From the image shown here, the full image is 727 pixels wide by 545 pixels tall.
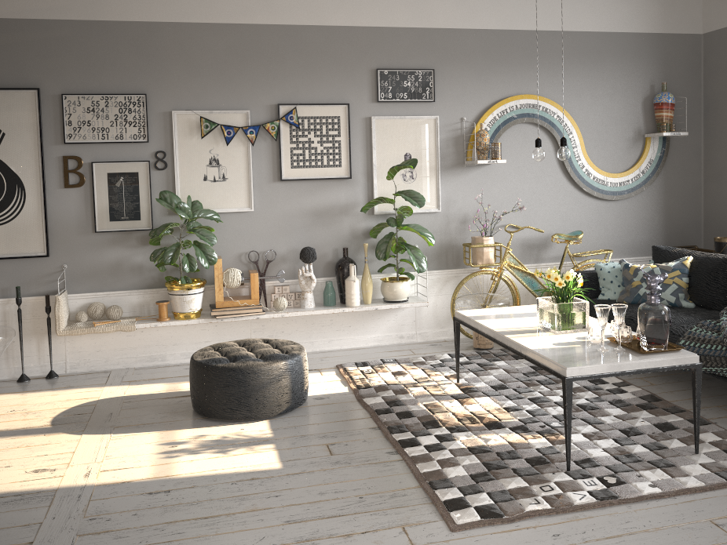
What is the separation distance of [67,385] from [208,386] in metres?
1.47

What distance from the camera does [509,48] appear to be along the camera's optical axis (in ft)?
19.0

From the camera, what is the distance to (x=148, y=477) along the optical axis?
11.3 ft

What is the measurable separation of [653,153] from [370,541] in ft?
15.7

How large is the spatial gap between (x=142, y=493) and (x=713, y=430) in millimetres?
2895

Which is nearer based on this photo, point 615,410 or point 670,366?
point 670,366

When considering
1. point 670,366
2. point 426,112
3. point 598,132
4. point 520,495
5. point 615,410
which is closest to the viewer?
point 520,495

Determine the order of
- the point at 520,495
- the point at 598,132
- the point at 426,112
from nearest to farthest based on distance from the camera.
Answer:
the point at 520,495
the point at 426,112
the point at 598,132

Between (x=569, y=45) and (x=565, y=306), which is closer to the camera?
(x=565, y=306)

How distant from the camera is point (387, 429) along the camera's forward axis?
3916mm

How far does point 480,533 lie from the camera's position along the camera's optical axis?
111 inches

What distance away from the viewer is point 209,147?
17.4 feet

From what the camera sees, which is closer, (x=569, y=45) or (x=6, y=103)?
(x=6, y=103)

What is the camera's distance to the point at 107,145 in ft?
17.0

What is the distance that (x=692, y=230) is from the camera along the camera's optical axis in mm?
6427

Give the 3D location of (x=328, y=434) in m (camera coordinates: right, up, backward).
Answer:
(-0.19, -0.89, -3.92)

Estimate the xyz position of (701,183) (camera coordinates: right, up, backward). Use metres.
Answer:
(3.15, 0.83, -6.39)

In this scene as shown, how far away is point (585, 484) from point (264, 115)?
11.8 ft

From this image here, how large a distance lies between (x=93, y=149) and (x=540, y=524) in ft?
13.2

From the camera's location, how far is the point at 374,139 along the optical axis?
5.60 metres

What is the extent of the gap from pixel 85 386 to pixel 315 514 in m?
2.62

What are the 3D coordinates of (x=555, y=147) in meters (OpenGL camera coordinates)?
(1.68, 1.09, -6.01)

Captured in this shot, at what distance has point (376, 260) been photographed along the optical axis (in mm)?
5764
